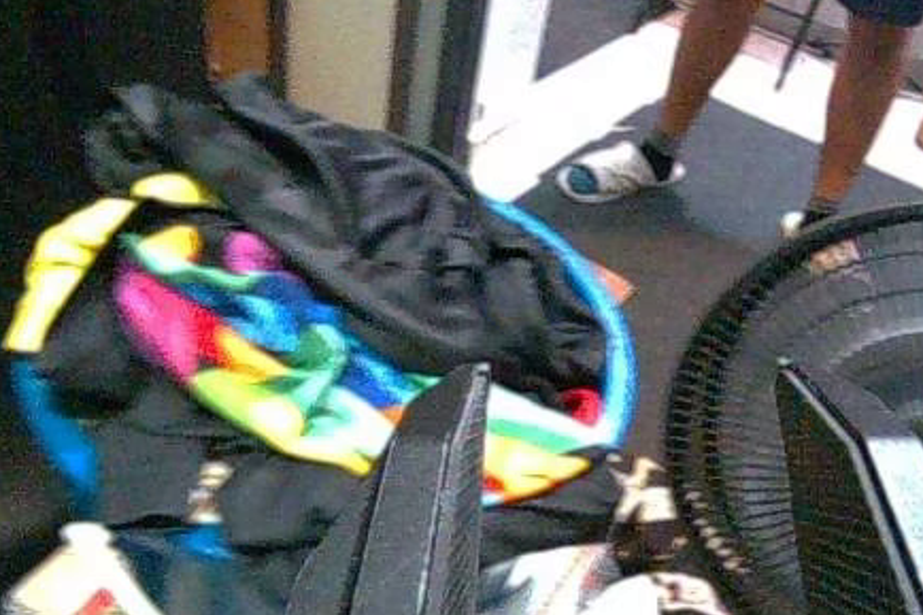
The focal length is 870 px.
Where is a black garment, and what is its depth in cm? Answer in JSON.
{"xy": [441, 284], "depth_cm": 44.0}
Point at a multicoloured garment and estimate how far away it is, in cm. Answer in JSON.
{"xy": [262, 352], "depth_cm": 37.7}
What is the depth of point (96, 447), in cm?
35.5
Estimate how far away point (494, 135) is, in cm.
152.4
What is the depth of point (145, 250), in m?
0.399
